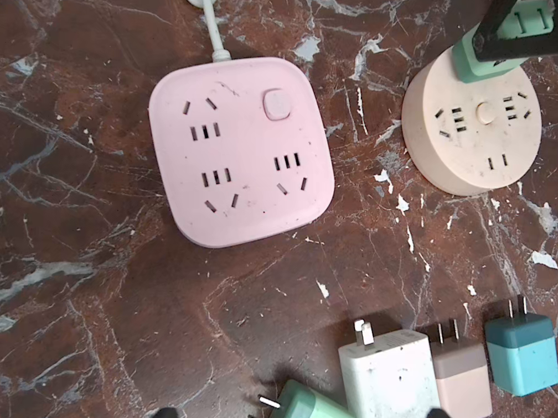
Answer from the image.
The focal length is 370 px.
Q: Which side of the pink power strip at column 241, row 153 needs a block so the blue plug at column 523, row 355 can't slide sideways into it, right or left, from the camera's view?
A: Right
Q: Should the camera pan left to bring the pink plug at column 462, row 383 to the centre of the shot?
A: No
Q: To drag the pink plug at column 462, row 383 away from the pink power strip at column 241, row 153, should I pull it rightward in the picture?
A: Yes
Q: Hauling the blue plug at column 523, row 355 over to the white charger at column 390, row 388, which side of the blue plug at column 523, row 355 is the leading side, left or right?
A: Left
